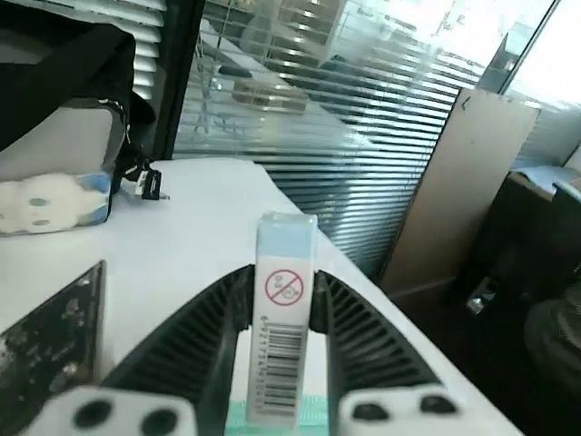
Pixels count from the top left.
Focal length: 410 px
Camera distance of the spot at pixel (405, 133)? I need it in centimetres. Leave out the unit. 107.1
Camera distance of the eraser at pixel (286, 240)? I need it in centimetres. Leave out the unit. 12.5
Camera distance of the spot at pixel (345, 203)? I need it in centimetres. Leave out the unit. 109.6
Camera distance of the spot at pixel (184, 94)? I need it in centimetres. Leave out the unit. 66.4
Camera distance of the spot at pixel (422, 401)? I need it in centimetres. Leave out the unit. 7.8
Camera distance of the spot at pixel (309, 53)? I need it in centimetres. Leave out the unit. 78.6
